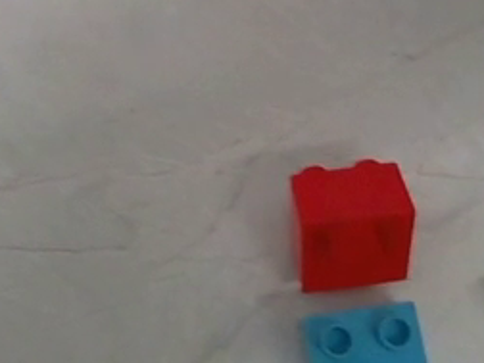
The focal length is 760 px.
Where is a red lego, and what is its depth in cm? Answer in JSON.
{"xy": [352, 210], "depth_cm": 20.5}
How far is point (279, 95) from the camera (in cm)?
25.3
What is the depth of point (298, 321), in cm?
22.8
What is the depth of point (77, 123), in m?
0.253
